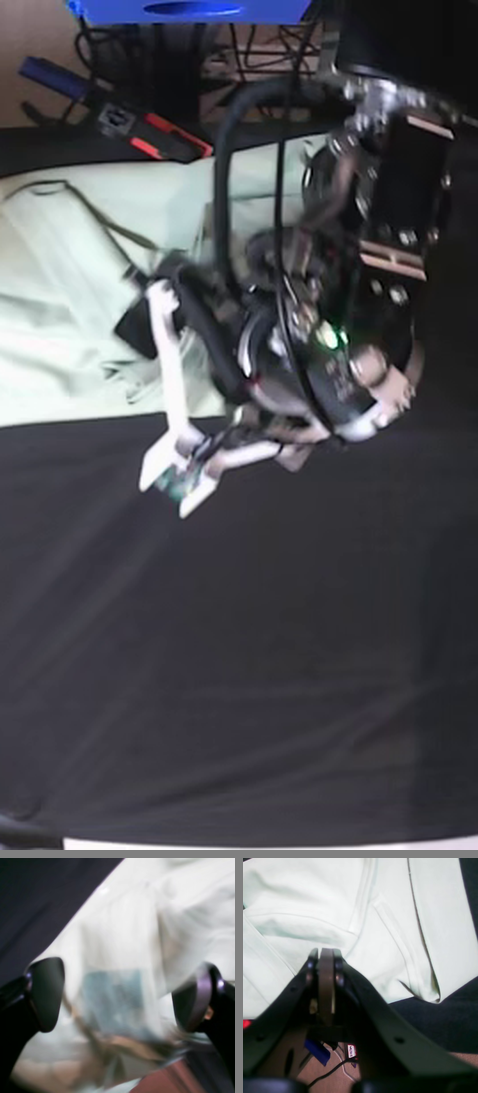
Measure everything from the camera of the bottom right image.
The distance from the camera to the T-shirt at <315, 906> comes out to 0.187 m.
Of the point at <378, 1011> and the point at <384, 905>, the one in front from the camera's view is the point at <378, 1011>.
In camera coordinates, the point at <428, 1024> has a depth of 0.199 m.
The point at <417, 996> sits 0.196 m from the camera.
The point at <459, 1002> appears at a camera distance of 0.192 m.
